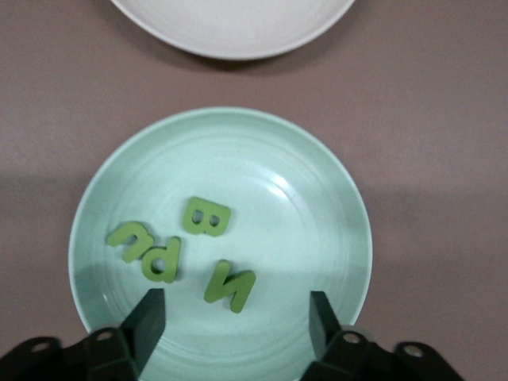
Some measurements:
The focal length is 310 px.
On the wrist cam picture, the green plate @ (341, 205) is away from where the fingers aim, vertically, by 49 mm up.
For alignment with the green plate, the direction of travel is right.
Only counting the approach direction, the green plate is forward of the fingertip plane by 54 mm.
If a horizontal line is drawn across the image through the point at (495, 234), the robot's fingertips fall below it.
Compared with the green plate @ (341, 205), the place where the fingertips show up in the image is lower.
